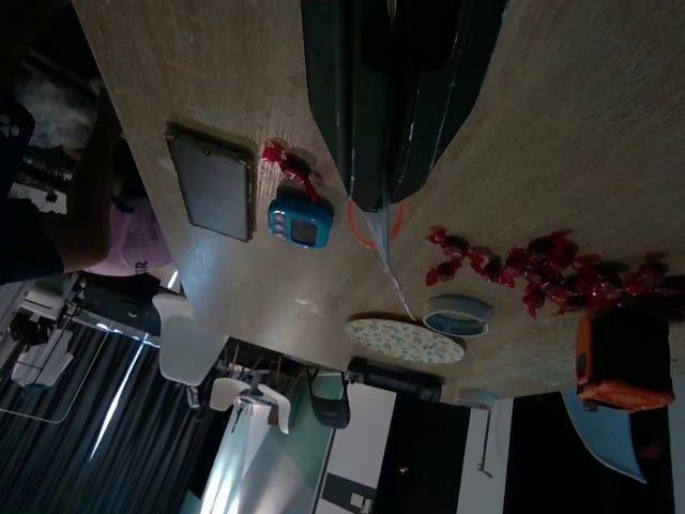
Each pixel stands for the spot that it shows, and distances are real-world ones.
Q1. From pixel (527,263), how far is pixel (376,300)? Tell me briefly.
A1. The distance is about 24.2 centimetres.

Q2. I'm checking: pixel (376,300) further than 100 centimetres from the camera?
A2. no

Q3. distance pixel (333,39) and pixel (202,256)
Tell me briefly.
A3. Around 56.1 centimetres.

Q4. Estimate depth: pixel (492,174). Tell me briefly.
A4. It's roughly 29.6 centimetres from the lens.

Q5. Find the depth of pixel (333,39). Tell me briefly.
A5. I'd say 6.2 centimetres.

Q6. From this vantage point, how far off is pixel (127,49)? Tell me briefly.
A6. Roughly 27.4 centimetres.

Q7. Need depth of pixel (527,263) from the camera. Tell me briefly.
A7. Close to 37.1 centimetres.

